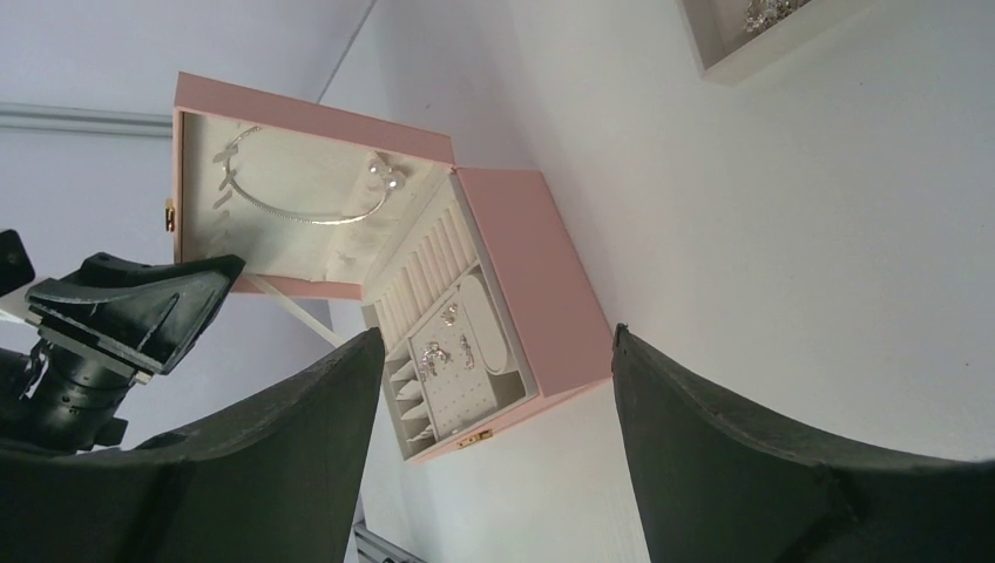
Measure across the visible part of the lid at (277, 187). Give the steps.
True size ~ 16.8 cm
Edges: (176, 165), (404, 216)
Apparent size = sqrt((404 - 176)**2 + (216 - 165)**2) = 234 px
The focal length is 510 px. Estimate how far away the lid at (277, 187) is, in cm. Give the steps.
Depth = focal length * true size / apparent size = 510 * 16.8 / 234 = 36.6 cm
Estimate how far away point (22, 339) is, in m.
0.686
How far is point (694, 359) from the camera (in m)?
0.307
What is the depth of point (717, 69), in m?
0.256
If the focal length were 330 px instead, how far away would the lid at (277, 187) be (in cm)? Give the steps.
Depth = focal length * true size / apparent size = 330 * 16.8 / 234 = 23.7 cm
